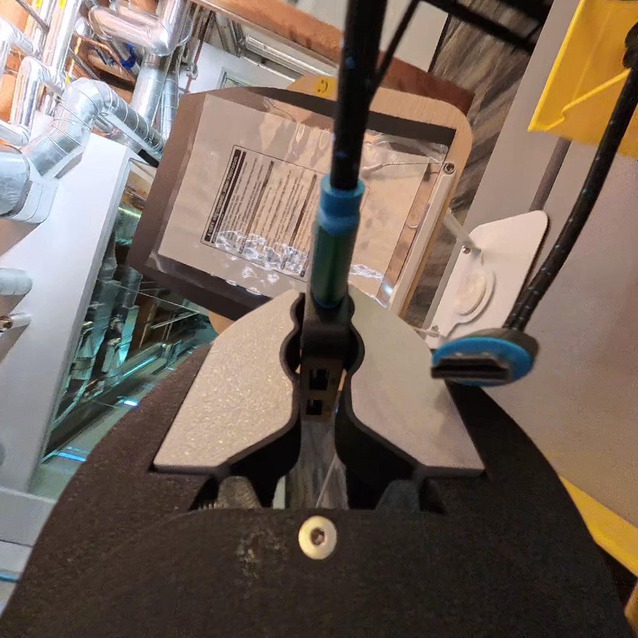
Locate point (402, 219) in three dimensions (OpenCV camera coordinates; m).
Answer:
(0.094, -0.111, 0.348)

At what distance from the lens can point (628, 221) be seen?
271 mm

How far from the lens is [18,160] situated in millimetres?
2065

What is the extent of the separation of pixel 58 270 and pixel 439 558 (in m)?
3.196

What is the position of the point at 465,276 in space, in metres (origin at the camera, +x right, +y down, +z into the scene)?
(0.223, -0.066, 0.477)

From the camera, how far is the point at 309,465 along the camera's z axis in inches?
152.15

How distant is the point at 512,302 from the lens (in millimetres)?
367

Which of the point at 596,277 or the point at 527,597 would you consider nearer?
the point at 527,597

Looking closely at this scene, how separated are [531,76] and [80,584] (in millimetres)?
729

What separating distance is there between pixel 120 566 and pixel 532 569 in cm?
6.2

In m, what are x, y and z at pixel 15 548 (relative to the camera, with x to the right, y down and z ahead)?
(-2.366, 1.783, 2.583)

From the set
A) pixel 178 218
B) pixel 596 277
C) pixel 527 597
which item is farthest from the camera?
pixel 178 218

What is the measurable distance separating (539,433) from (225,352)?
31.2 cm

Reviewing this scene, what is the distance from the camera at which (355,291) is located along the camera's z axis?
0.123 metres

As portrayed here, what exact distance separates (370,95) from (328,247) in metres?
0.032

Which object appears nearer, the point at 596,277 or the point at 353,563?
the point at 353,563

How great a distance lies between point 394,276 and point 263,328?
0.898 feet

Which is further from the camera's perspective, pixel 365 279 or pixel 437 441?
pixel 365 279

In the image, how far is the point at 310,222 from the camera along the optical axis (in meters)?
0.377

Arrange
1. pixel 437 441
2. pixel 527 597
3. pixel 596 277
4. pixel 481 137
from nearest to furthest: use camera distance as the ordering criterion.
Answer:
pixel 527 597, pixel 437 441, pixel 596 277, pixel 481 137

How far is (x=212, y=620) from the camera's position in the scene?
0.042 meters

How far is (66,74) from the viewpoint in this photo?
8.105ft

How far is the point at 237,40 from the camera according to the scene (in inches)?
147.42
